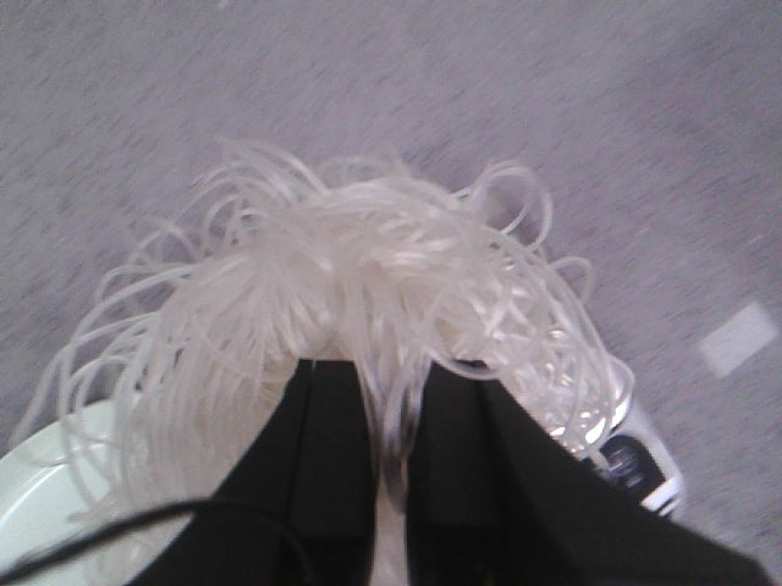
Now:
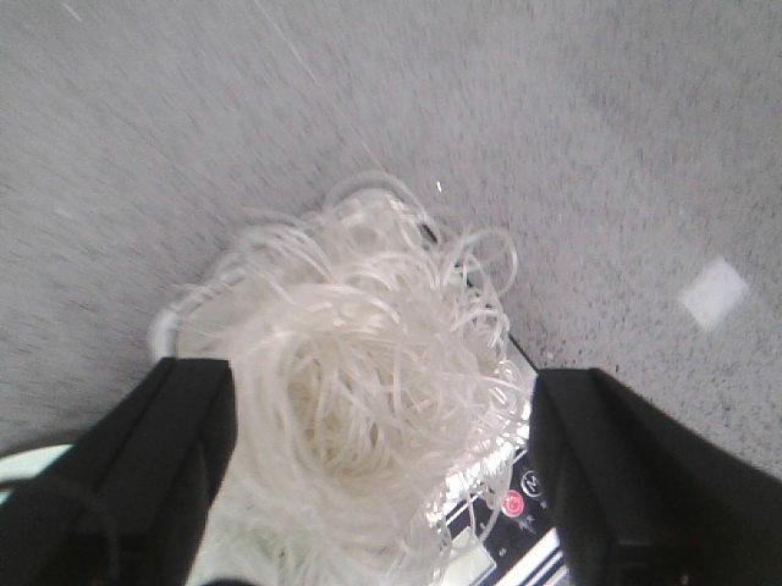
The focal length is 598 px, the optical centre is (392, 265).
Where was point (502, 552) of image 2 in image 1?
hidden
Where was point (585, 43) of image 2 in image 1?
[671, 70]
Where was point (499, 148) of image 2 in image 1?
[585, 160]
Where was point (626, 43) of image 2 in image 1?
[709, 74]
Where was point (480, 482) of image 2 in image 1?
hidden
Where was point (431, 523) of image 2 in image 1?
hidden
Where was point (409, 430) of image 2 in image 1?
hidden
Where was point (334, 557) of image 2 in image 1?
hidden
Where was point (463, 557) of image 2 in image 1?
hidden
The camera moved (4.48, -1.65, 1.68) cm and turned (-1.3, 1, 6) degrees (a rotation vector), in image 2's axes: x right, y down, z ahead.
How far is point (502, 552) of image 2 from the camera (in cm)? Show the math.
Same point in image 1: hidden, so can't triangulate
Estimated depth ≈ 27.4 cm
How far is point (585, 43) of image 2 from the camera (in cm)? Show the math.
Same point in image 1: (671, 70)
Lens distortion: small
With the camera's turn undone = (671, 70) rotated by (1.3, -1, -6) degrees = (638, 29)
Parallax in x = 638 − 585 = 53 px
Pixels from centre = 638 − 392 = 246 px
Depth = (focal length × move right − pixels from centre × move ahead) ÷ parallax = (598 × 4.48 − 246 × 1.68) ÷ 53 = (2679.04 − 413.28) ÷ 53 = 2265.76 ÷ 53 = 42.8 cm
